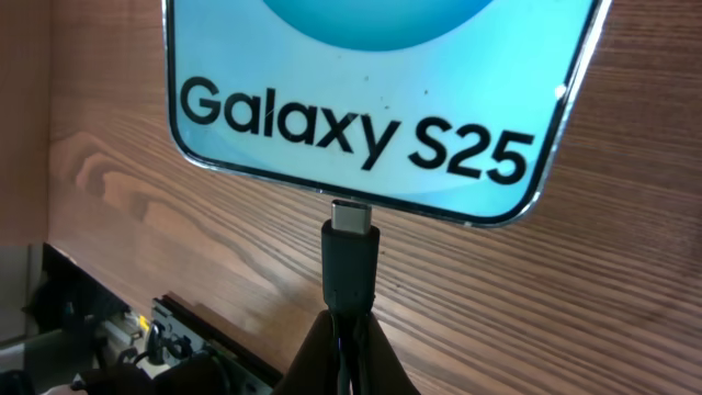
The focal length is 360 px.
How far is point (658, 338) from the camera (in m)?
0.213
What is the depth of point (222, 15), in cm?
6.1
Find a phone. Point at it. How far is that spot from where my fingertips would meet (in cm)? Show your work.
Where the fingertips would meet: at (346, 327), depth ~ 9.5 cm
Phone: at (388, 103), depth ~ 5.9 cm
Forward = object depth - fingertip depth = 5.9 - 9.5 = -3.6 cm
Right of the fingertips ~ 0.7 cm
Down from the fingertips ~ -5.0 cm
Straight-line distance = sqrt(forward**2 + right**2 + down**2) = sqrt((-3.6)**2 + 0.7**2 + (-5.0)**2) = 6.2 cm
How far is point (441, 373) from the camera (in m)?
0.287
